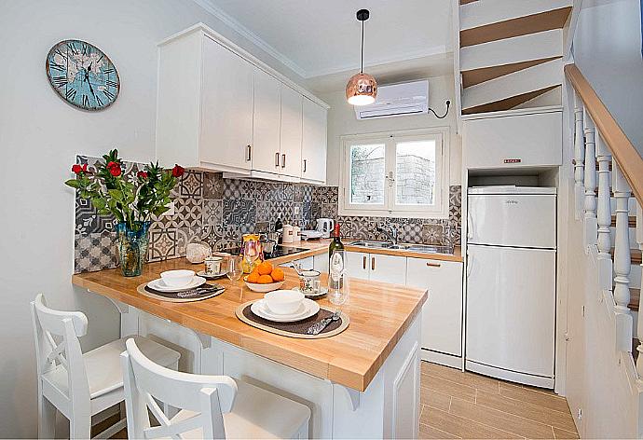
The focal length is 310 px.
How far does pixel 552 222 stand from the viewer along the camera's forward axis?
7.57 ft

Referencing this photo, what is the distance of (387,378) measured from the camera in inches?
40.1

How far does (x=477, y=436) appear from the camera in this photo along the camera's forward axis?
1.83 metres

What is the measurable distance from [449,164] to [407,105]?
2.47ft

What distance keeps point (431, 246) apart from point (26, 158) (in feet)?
10.3

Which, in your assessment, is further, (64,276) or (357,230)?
(357,230)

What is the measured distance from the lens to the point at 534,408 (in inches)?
83.1

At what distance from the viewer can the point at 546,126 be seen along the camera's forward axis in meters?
2.31

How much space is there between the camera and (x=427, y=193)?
3430mm

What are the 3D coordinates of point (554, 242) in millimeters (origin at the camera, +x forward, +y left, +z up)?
(2309, -1711, -167)

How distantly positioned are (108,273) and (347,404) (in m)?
1.50

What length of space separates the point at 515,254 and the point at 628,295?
1195mm

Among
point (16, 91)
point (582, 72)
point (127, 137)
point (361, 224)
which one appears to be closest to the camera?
point (16, 91)

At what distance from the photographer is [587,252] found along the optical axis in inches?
63.9

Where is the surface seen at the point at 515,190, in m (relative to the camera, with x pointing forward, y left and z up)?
(2.40, -1.48, 0.22)

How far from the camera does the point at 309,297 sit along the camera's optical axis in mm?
1345

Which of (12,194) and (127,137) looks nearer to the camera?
(12,194)

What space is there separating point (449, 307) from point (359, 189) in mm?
1726

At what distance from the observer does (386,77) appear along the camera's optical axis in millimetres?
3404

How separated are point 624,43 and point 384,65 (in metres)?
1.86

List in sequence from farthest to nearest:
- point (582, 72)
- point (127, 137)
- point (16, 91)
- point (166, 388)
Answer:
1. point (582, 72)
2. point (127, 137)
3. point (16, 91)
4. point (166, 388)

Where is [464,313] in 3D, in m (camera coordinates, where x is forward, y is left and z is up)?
(2.61, -1.18, -0.78)
